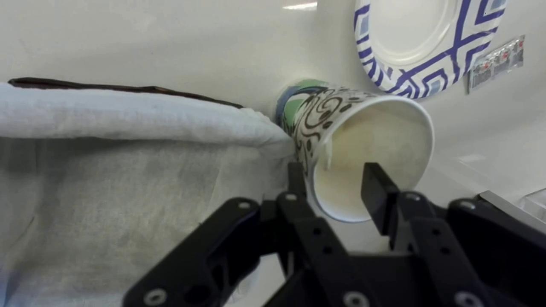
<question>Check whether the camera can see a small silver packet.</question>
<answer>yes</answer>
